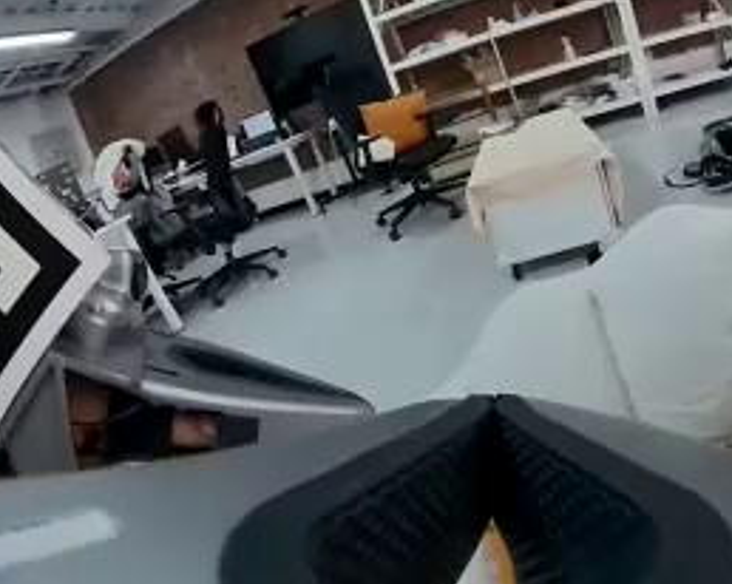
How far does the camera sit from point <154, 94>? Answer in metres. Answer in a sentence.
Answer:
The camera is 4.84 m from point <154, 94>.
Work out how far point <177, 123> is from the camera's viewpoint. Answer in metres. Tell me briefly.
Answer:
4.92 m from the camera.
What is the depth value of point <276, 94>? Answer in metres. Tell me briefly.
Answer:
3.83 m, roughly.
